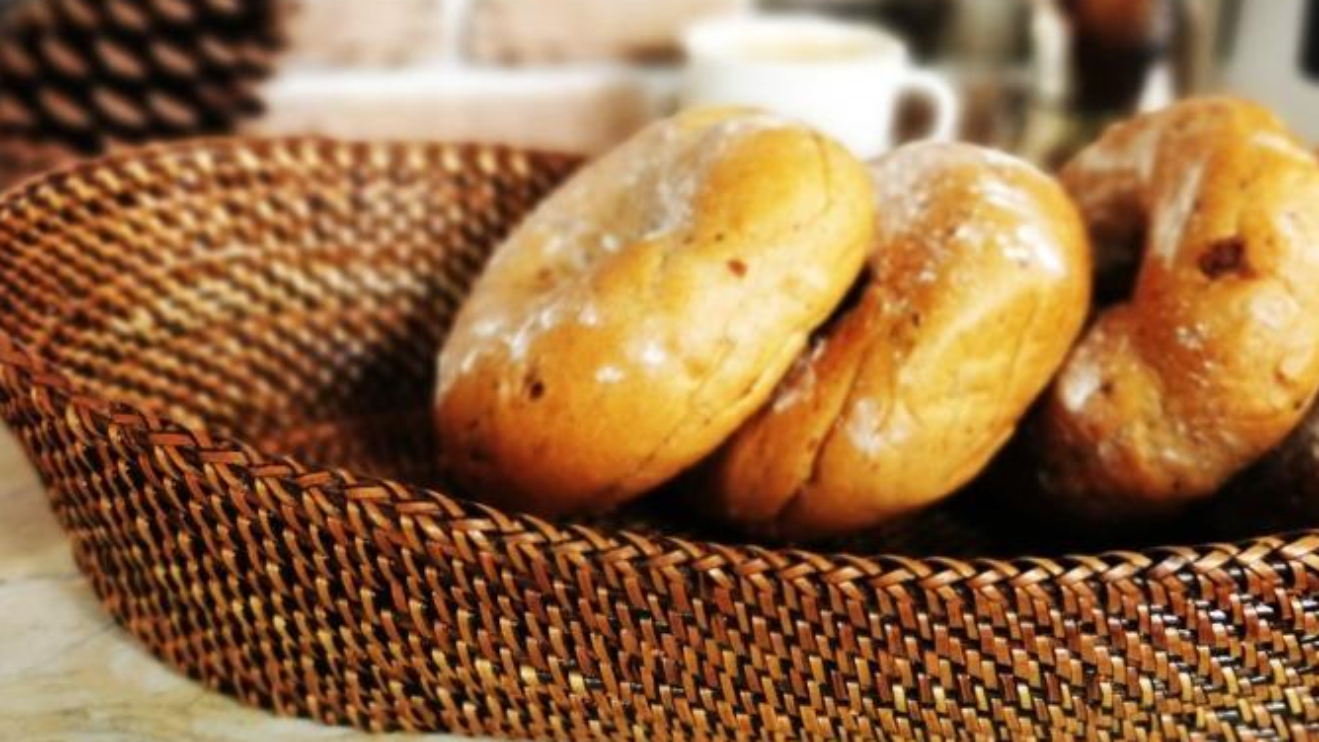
Whats the length of the white mug at pixel (814, 75)
Round it.
About 10cm, I think.
Depth estimate for the white mug at pixel (814, 75), please. Round it.
I'd say 89cm.
